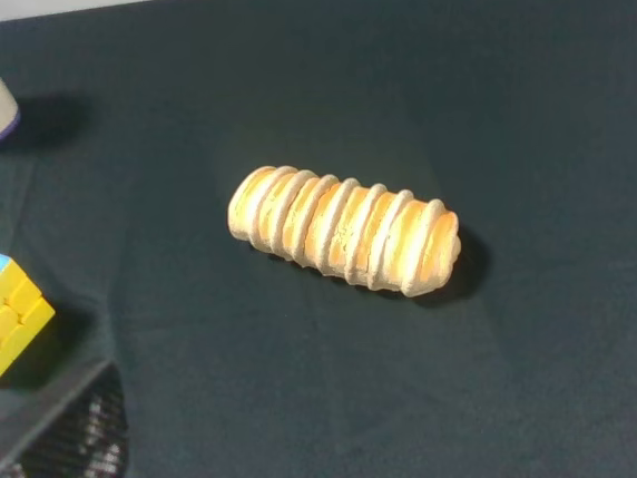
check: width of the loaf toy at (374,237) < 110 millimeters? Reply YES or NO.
YES
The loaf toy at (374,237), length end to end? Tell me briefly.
Somewhere around 146 millimeters.
